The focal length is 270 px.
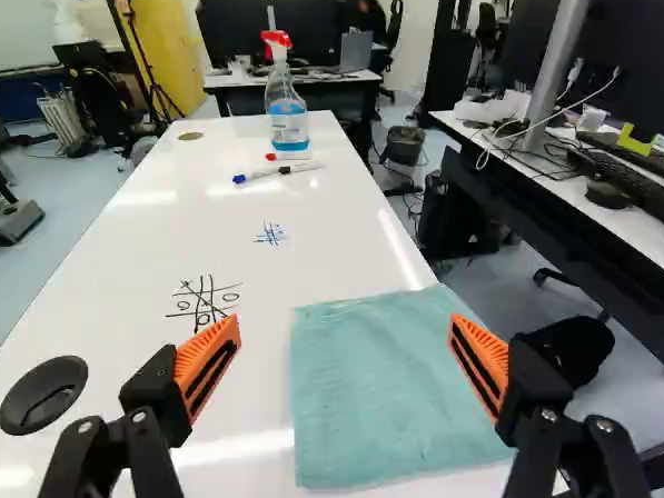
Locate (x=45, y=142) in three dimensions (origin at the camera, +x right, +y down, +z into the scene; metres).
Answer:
(-3.271, -1.210, 3.075)

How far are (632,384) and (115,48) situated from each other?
15.957ft

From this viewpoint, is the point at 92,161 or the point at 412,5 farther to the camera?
the point at 412,5

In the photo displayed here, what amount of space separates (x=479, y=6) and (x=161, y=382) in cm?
491.0

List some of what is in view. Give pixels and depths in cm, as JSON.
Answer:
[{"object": "black X-and-O drawing", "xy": [204, 302], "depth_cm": 38.1}, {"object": "green towel", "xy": [386, 390], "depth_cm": 26.3}, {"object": "spray bottle", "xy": [288, 123], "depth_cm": 75.0}]

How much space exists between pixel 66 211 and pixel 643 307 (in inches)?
115.24

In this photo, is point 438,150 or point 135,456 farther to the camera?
point 438,150

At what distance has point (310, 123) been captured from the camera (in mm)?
1002

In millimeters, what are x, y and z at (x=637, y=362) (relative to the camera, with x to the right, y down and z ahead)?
(1336, 497, 1050)

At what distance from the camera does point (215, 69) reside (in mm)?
1785

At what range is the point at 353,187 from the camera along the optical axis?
62.9cm

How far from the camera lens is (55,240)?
1680mm

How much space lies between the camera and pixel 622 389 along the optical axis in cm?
97.2

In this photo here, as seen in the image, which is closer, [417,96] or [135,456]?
[135,456]

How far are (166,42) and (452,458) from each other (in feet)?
13.807

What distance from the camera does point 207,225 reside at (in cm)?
52.9

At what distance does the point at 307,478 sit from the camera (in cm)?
21.7

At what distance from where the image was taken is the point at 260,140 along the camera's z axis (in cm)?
88.0
